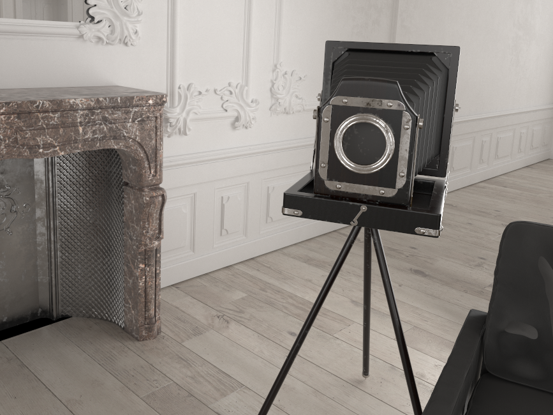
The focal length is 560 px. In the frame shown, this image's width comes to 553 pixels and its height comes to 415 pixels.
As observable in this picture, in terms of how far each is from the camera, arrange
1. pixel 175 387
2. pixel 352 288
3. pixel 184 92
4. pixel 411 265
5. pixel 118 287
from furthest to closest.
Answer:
pixel 411 265
pixel 352 288
pixel 184 92
pixel 118 287
pixel 175 387

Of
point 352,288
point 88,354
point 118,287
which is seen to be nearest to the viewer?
point 88,354

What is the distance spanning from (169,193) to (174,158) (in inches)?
8.5

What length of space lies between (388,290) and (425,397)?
818 mm

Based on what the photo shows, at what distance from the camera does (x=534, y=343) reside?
5.99 ft

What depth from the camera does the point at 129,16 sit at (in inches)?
111

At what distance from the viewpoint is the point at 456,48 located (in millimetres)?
2035

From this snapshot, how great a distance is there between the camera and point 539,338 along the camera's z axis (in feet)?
5.97

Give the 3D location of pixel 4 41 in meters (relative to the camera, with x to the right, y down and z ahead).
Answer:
(-1.23, -0.75, 2.46)

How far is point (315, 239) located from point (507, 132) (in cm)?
378

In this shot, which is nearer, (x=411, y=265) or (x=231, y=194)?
(x=231, y=194)

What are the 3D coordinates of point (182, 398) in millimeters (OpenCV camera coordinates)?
(-402, 811, 2483)

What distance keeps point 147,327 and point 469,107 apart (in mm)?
4544

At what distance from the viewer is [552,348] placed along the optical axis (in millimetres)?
1799

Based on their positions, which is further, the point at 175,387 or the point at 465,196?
the point at 465,196

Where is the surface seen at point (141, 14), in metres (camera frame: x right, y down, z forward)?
(-0.71, -1.02, 2.88)

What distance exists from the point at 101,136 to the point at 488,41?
503cm

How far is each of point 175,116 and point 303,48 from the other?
1.22m

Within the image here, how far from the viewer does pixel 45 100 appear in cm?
219

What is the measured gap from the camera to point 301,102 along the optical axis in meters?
4.00

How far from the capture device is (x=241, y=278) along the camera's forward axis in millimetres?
3694

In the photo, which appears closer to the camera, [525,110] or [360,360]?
[360,360]

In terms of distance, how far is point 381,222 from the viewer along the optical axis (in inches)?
71.6
